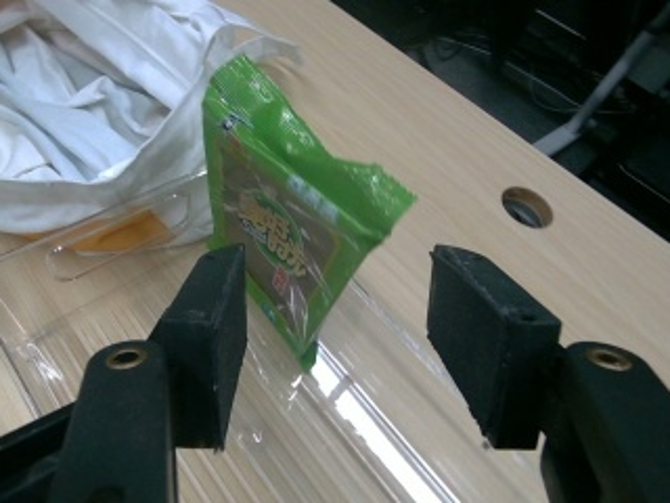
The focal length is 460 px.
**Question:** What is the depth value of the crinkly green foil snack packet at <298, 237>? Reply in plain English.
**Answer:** Maybe 21.1 cm.

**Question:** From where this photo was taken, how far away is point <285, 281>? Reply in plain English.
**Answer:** Roughly 24.3 cm from the viewpoint.

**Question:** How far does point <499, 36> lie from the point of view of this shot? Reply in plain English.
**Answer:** That's 154.2 cm.

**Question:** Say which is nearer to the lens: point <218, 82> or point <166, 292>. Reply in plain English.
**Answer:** Point <218, 82>, by the look of it.

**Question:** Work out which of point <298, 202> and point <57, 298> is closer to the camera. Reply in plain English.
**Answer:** Looks like point <298, 202>.

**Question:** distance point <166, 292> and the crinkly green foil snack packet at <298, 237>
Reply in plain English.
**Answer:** Looks like 13.4 cm.

